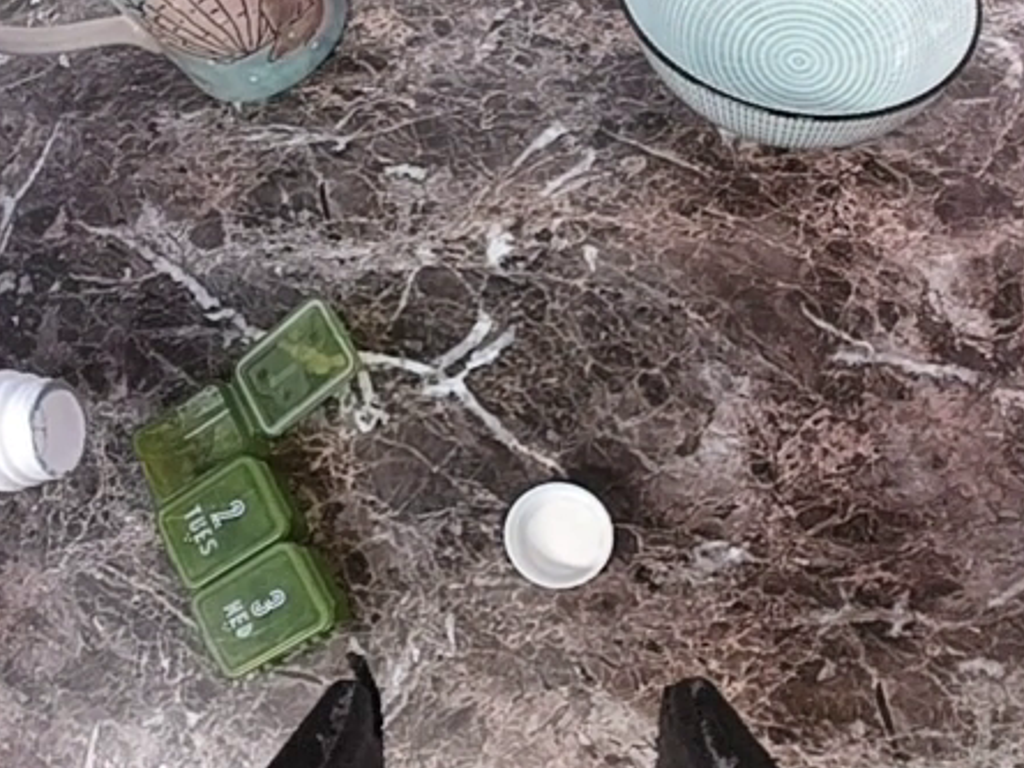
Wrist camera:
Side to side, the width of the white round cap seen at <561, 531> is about 1.2 inches.
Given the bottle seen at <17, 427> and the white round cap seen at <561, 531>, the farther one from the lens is the white round cap.
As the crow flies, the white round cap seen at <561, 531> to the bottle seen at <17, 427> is 5.8 inches.
